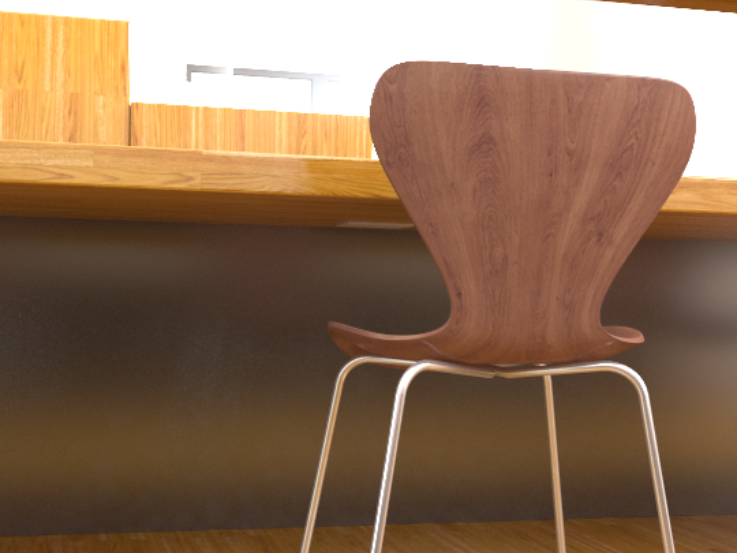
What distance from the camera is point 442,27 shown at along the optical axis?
287 inches

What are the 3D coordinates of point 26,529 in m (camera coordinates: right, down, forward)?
(-0.60, 0.44, 2.10)

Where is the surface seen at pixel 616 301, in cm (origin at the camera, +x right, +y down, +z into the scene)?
(49, 5, 239)

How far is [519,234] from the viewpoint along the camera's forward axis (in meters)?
1.36

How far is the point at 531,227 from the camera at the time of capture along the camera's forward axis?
136 cm

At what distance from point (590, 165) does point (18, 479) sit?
1.23m

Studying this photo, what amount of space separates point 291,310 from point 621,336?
0.83 m

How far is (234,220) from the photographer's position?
6.83 ft

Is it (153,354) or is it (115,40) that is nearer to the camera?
(153,354)

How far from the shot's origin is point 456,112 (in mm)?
1329

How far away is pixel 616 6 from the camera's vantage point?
2740 millimetres

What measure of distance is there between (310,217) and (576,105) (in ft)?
2.24

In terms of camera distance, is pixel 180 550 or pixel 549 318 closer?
pixel 549 318

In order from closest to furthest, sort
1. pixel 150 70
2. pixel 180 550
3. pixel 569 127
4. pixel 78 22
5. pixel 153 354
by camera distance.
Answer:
pixel 569 127 < pixel 180 550 < pixel 153 354 < pixel 78 22 < pixel 150 70

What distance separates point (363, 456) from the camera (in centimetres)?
226

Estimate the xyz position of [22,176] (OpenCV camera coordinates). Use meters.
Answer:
(-0.40, -0.11, 1.41)

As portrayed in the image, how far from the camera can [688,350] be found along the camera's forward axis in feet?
7.96

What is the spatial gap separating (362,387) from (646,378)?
1.92 feet

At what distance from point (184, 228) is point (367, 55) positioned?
16.9 feet

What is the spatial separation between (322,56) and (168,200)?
5603mm

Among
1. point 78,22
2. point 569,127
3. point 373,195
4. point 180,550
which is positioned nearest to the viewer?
point 569,127

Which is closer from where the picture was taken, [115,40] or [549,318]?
[549,318]

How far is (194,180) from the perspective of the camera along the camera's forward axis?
1.46 meters
